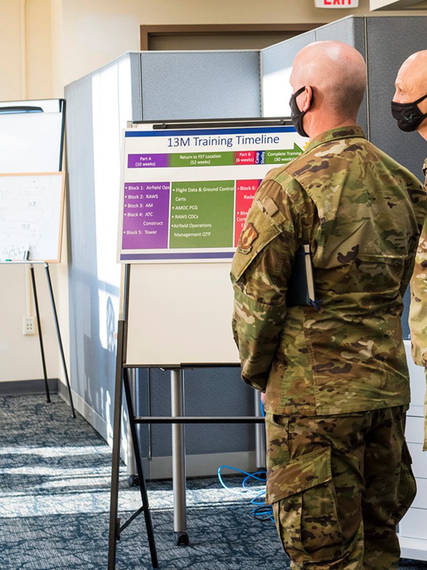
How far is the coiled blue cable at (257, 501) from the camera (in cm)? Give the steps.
Edge pixels: (218, 467), (274, 519)
True size: about 33.1 cm
Size in pixels = sqrt((274 - 218)^2 + (519 - 467)^2) = 76 px
Focal length: about 860 px
Depth = focal length * true size / size in pixels = 860 * 33.1 / 76 = 374.6 cm
